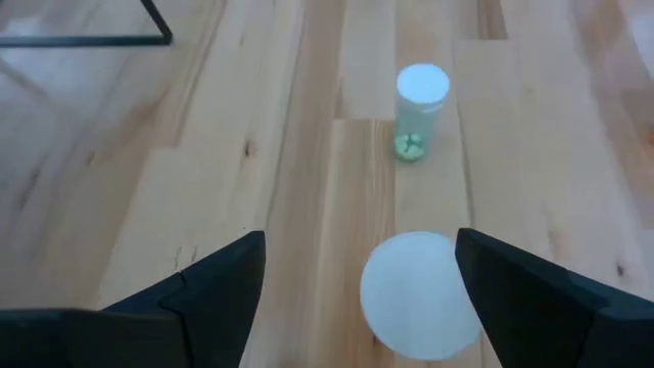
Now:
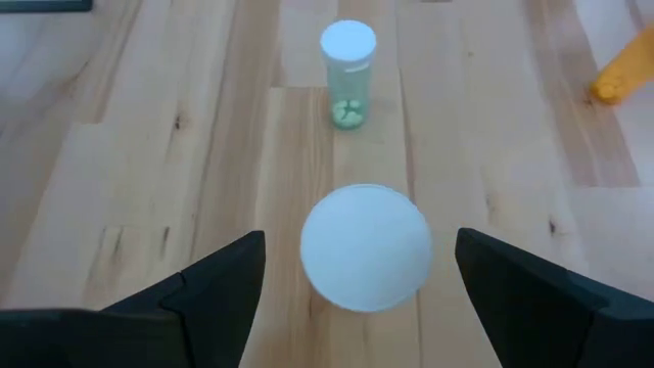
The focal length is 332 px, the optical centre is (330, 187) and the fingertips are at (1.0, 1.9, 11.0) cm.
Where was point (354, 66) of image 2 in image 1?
[428, 108]
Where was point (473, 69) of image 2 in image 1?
[533, 105]
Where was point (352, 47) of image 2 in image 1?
[426, 90]
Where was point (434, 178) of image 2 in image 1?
[495, 213]
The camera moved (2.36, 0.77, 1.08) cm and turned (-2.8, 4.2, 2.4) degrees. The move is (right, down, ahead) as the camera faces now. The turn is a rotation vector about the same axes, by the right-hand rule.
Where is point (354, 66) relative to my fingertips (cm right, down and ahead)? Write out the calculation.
In image 1: (428, 108)
Lens distortion: small
Without the rotation = (428, 108) rotated by (2.8, -4.2, -2.4) degrees = (399, 89)
Disparity in x = 399 - 354 = 45 px
Pixels from centre = 399 - 330 = 69 px
Depth = (focal length · move right - pixels from centre · move ahead) / disparity = (332 · 2.36 - 69 · 1.08) / 45 = (783.52 - 74.52) / 45 = 709 / 45 = 15.8 cm
Right of the camera = (x - centre x) · depth / focal length = (354 - 330) · 15.8 / 332 = 1.1 cm
Down from the camera = (y - centre y) · depth / focal length = (66 - 187) · 15.8 / 332 = -5.8 cm
Offset = (right, down, depth) - fingertips = (1.1, -5.8, 15.8) - (1.0, 1.9, 11.0) = (0.1, -7.7, 4.8) cm
Between the fingers? no
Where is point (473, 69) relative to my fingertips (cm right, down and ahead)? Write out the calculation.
In image 1: (533, 105)
Lens distortion: small
Without the rotation = (533, 105) rotated by (2.8, -4.2, -2.4) degrees = (500, 84)
Disparity in x = 500 - 473 = 27 px
Pixels from centre = 500 - 330 = 170 px
Depth = (focal length · move right - pixels from centre · move ahead) / disparity = (332 · 2.36 - 170 · 1.08) / 27 = (783.52 - 183.6) / 27 = 599.92 / 27 = 22.2 cm
Right of the camera ≈ 9.7 cm
Down from the camera ≈ -8.0 cm
Offset = (right, down, depth) - fingertips = (9.7, -8.0, 22.2) - (1.0, 1.9, 11.0) = (8.7, -9.9, 11.2) cm
Between the fingers? no
